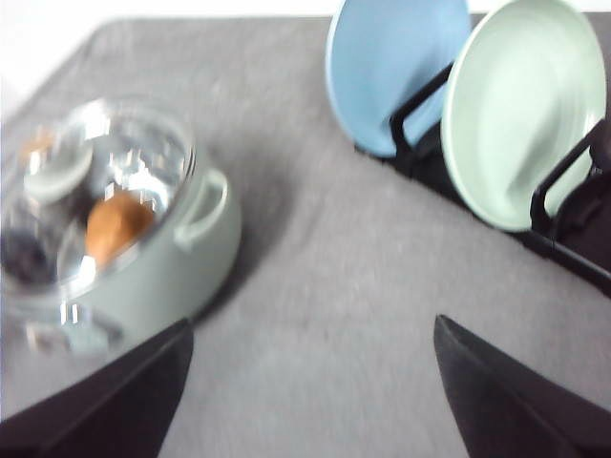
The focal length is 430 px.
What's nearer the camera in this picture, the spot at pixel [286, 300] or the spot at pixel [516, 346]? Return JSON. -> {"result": "spot at pixel [516, 346]"}
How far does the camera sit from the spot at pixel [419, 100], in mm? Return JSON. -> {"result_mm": 471}
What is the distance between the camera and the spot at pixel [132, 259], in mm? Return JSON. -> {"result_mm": 365}
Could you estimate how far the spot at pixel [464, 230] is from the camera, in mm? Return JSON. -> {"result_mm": 450}
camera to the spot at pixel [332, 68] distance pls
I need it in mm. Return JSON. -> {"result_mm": 426}
